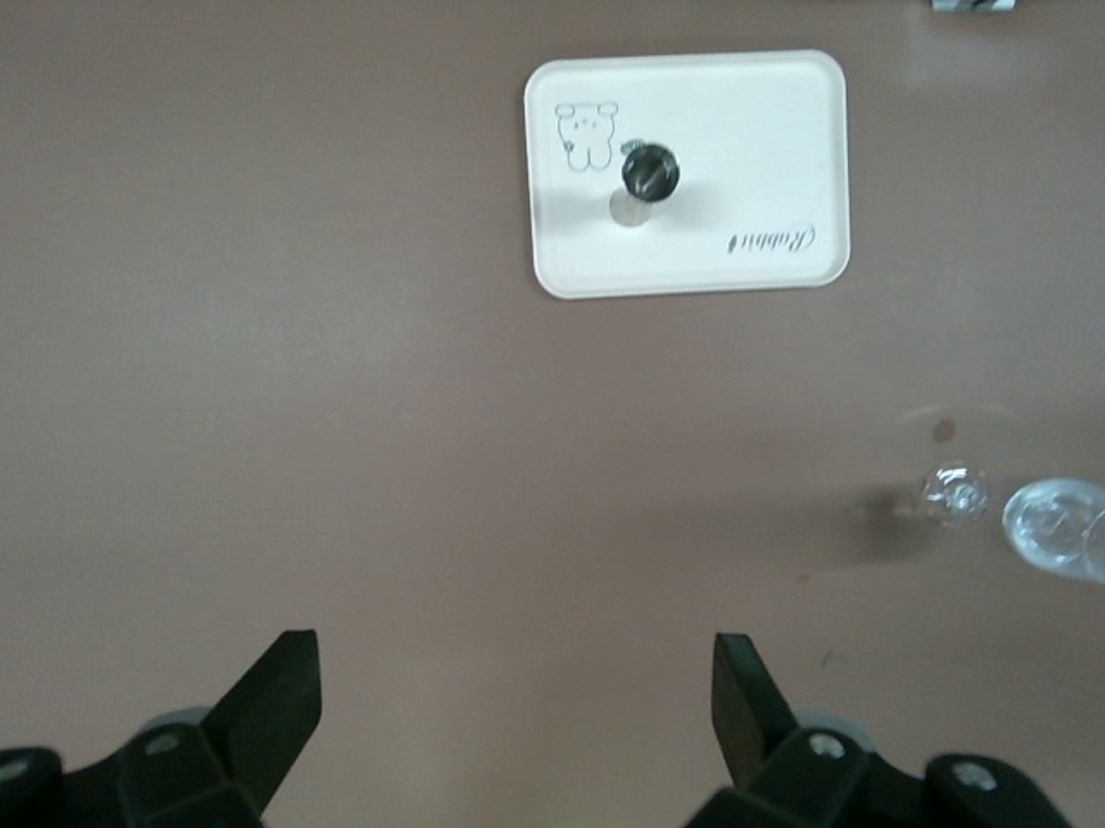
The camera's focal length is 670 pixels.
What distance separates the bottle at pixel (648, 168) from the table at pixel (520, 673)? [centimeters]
about 49.4 centimeters
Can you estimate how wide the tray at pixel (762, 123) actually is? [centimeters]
about 31.1 centimeters
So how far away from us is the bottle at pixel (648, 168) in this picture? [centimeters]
about 52.8 centimeters
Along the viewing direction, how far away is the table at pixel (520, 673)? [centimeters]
about 68.0 centimeters
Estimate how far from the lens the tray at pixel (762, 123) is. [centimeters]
about 64.2 centimeters
